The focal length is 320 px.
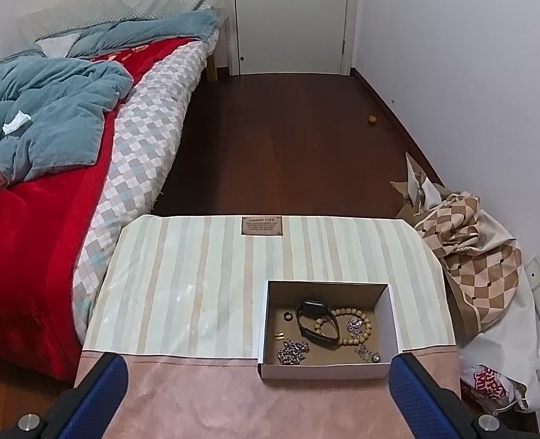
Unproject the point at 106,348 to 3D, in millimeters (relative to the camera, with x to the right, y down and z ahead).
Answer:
(-255, 194, 416)

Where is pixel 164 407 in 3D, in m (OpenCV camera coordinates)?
(-0.145, 0.254, 0.361)

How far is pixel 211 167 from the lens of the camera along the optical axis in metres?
1.469

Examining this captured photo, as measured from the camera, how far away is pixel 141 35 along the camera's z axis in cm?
151.2

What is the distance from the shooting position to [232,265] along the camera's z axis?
1.736 ft

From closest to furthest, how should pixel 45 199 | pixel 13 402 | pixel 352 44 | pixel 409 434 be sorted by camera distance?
pixel 409 434 < pixel 45 199 < pixel 13 402 < pixel 352 44

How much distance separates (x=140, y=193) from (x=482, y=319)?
92.0 cm

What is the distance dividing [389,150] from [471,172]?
583 millimetres

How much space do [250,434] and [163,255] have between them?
337 mm

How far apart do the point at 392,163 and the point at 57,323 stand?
154.7cm

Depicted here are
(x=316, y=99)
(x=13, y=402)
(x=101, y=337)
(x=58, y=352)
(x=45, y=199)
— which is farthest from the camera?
(x=316, y=99)

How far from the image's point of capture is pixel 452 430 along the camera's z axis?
0.205 ft

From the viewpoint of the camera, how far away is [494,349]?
26.18 inches

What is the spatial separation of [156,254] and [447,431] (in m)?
0.544

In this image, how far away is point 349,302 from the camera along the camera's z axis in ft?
1.506

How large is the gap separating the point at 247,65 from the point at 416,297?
89.50 inches

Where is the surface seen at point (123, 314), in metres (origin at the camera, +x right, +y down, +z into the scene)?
(-0.237, 0.149, 0.458)

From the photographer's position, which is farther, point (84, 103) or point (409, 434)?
point (84, 103)

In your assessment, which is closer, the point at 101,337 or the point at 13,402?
the point at 101,337

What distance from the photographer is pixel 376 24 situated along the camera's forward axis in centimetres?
172.3

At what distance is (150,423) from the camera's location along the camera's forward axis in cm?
34.3

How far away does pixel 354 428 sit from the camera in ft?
1.133
